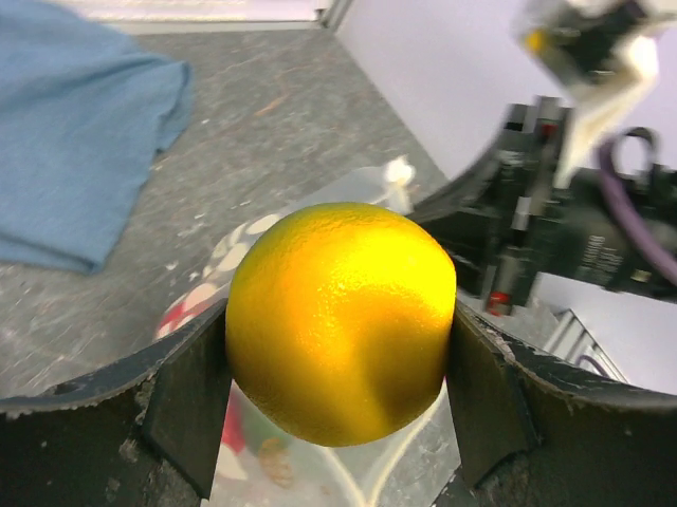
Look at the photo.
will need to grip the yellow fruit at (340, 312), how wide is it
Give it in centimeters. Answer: 6.1 cm
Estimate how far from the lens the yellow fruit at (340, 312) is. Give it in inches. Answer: 4.0 in
